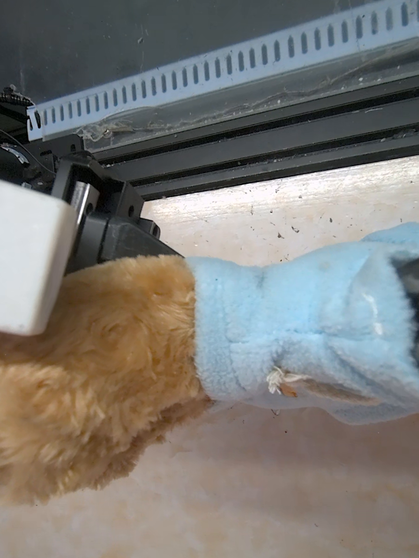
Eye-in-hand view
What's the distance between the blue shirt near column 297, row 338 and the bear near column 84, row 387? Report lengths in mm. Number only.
58
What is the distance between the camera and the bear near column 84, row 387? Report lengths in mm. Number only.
82
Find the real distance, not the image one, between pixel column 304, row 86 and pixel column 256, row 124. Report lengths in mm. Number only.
50
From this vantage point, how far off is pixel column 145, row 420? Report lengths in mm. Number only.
94
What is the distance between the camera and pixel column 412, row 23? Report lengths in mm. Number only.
299
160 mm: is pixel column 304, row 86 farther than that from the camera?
Yes
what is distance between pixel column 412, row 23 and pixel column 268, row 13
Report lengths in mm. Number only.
118
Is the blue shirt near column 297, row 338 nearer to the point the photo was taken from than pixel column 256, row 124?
Yes
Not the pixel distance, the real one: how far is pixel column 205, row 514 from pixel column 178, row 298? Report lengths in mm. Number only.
337
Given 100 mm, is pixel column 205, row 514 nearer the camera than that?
No
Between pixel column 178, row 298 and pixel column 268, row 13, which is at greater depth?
pixel column 268, row 13
